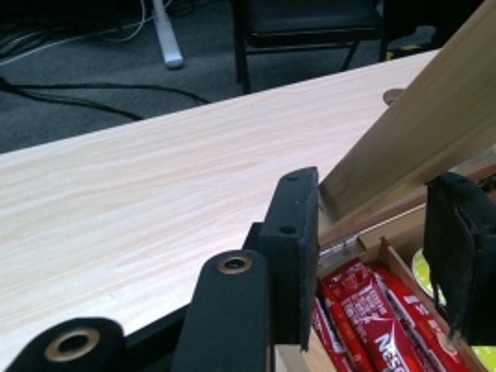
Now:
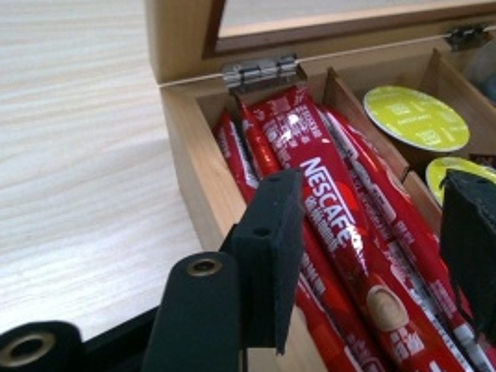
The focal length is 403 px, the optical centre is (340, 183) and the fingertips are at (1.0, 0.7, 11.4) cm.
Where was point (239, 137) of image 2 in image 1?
[325, 313]
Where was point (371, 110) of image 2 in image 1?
[418, 276]
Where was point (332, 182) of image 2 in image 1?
[400, 356]
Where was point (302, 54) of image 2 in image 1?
[360, 228]
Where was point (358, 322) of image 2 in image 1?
out of view
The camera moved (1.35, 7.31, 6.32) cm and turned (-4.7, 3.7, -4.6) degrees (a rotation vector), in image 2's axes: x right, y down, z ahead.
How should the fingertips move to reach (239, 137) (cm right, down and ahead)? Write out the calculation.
In image 1: (325, 313)
Lens distortion: small
Without the rotation = (325, 313) rotated by (4.7, -3.7, 4.6) degrees = (291, 275)
Disparity in y = 275 - 137 = 138 px
Pixels from centre = 275 - 183 = 92 px
Depth = (focal length × move down - pixels from centre × move ahead) / disparity = (403 × 7.31 - 92 × 6.32) / 138 = (2945.93 - 581.44) / 138 = 2364.49 / 138 = 17.1 cm
Right of the camera = (x - centre x) × depth / focal length = (239 - 340) × 17.1 / 403 = -4.3 cm
Down from the camera = (y - centre y) × depth / focal length = (137 - 183) × 17.1 / 403 = -2.0 cm
From the fingertips = (right, down, depth) - fingertips = (-4.3, -2.0, 17.1) - (1.0, 0.7, 11.4) = (-5.3, -2.7, 5.7) cm
Between the fingers? no
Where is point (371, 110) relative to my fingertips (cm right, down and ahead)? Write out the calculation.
In image 1: (418, 276)
Lens distortion: small
Without the rotation = (418, 276) rotated by (4.7, -3.7, 4.6) degrees = (384, 246)
Disparity in y = 246 - 110 = 136 px
Pixels from centre = 246 - 183 = 63 px
Depth = (focal length × move down - pixels from centre × move ahead) / disparity = (403 × 7.31 - 63 × 6.32) / 136 = (2945.93 - 398.16) / 136 = 2547.77 / 136 = 18.7 cm
Right of the camera = (x - centre x) × depth / focal length = (371 - 340) × 18.7 / 403 = 1.4 cm
Down from the camera = (y - centre y) × depth / focal length = (110 - 183) × 18.7 / 403 = -3.4 cm
From the fingertips = (right, down, depth) - fingertips = (1.4, -3.4, 18.7) - (1.0, 0.7, 11.4) = (0.4, -4.1, 7.3) cm
Between the fingers? no
